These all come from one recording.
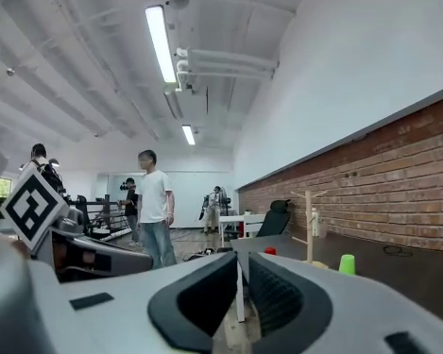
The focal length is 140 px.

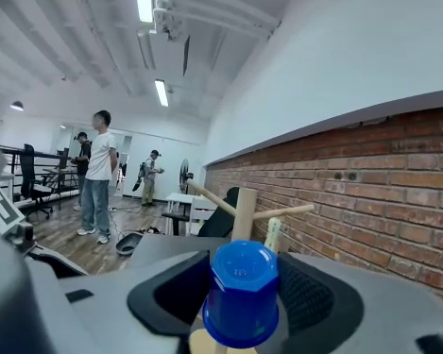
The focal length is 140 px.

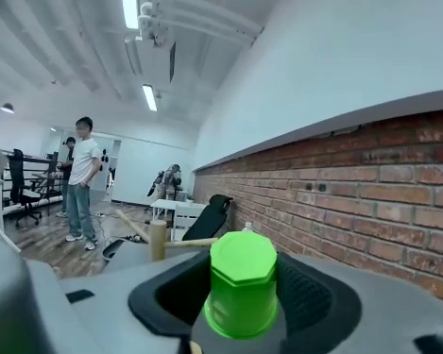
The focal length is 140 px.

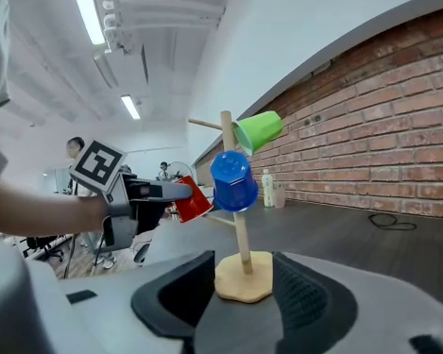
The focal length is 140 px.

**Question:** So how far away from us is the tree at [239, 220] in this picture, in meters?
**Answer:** Approximately 0.3 m.

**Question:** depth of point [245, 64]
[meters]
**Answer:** Approximately 0.9 m.

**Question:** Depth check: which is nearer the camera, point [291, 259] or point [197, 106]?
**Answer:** Point [291, 259].

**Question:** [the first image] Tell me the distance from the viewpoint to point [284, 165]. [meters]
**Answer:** Approximately 1.5 m.

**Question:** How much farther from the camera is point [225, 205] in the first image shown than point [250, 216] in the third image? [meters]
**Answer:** 2.7 m.

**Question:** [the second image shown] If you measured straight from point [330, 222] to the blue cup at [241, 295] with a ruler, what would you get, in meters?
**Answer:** Approximately 0.7 m.

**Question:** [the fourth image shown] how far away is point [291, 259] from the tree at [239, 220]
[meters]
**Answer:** Approximately 0.2 m.

